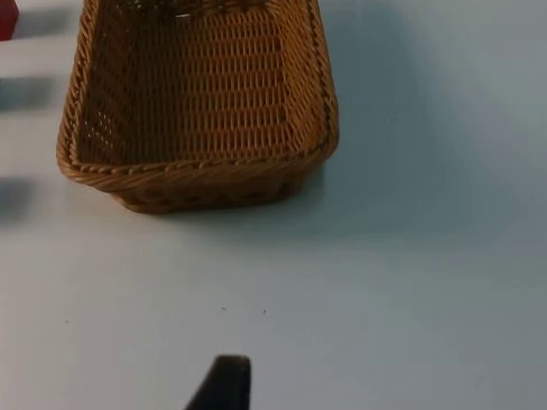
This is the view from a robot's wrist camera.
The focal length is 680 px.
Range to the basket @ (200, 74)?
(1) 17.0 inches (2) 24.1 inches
(2) 24.1 inches
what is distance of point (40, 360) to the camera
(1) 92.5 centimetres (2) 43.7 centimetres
(2) 43.7 centimetres
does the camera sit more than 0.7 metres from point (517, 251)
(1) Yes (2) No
(2) No
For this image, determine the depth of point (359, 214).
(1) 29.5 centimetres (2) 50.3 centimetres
(2) 50.3 centimetres
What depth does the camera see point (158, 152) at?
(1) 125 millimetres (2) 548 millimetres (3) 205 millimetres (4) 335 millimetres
(2) 548 millimetres
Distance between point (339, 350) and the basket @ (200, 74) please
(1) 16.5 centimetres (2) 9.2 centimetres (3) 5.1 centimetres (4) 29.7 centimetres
(4) 29.7 centimetres
